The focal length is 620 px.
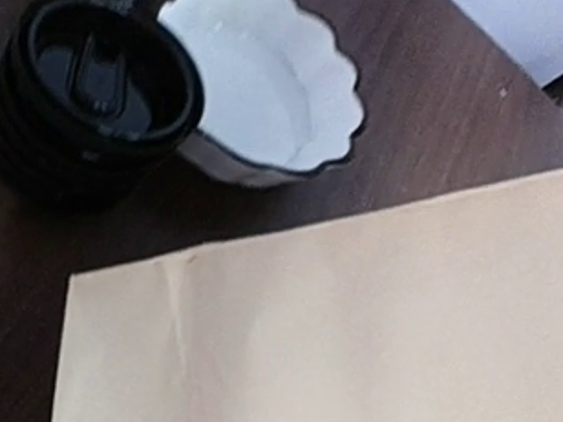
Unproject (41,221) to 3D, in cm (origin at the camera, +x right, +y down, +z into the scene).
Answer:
(-11.9, 0.5, 28.8)

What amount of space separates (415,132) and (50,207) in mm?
291

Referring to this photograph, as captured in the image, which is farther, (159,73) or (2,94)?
(159,73)

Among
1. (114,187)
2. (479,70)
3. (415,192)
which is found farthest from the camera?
(479,70)

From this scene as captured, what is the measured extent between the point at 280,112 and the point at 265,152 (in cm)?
3.5

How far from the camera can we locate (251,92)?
1.245 feet

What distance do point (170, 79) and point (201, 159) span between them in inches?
2.52

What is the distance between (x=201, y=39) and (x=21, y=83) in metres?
0.17

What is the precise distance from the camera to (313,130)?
1.286 feet

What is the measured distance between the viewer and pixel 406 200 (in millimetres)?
430

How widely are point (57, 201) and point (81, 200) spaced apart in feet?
0.04

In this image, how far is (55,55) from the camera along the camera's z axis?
254 mm

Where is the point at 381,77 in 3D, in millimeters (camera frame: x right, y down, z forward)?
(79, -103, 469)

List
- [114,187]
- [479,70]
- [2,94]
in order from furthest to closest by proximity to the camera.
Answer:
[479,70] > [114,187] > [2,94]

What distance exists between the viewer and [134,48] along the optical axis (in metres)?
0.28

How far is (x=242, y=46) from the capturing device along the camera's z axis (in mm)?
389

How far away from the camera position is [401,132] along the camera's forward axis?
1.492 ft

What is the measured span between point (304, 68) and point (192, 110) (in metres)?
0.16

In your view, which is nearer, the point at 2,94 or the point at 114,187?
the point at 2,94

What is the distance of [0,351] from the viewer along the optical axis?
0.834 ft

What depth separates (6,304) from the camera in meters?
0.26

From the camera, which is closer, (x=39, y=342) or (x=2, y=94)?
(x=2, y=94)

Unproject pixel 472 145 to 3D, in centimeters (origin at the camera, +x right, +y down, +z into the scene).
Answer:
(16.0, -5.5, 49.9)
